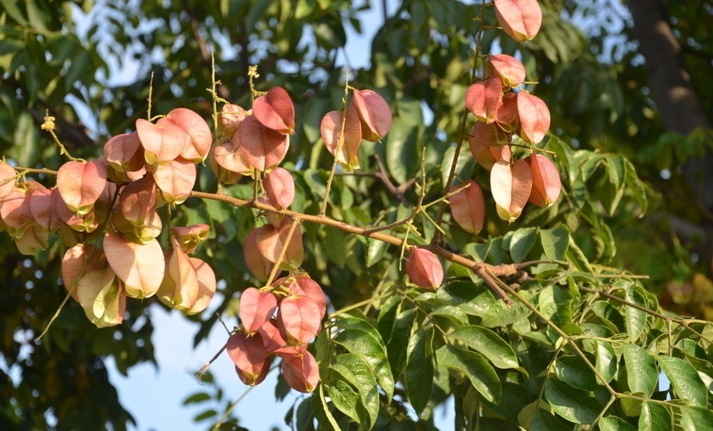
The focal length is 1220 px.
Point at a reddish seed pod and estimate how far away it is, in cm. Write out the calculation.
Pixel: (510, 188)
Opposite edges: (508, 221), (512, 163)
Span in pixels = √((512 − 508)² + (221 − 163)²) = 58 px
True span ≈ 4.4 cm
Distance from the camera = focal length × true span / span in pixels = 1220 × 4.4 / 58 = 92.6 cm
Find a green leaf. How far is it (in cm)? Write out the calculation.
Pixel: (420, 368)
Opposite edges: (417, 413), (422, 327)
Span in pixels = √((422 − 417)² + (413 − 327)²) = 86 px
True span ≈ 7.1 cm
Distance from the camera = focal length × true span / span in pixels = 1220 × 7.1 / 86 = 100.7 cm
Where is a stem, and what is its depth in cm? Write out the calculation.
Pixel: (463, 128)
Opposite edges: (435, 243), (484, 1)
Span in pixels = √((484 − 435)² + (243 − 1)²) = 247 px
True span ≈ 18.8 cm
Distance from the camera = focal length × true span / span in pixels = 1220 × 18.8 / 247 = 92.9 cm
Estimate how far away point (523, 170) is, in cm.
92.1
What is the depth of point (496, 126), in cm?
91.9
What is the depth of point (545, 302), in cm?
101.4
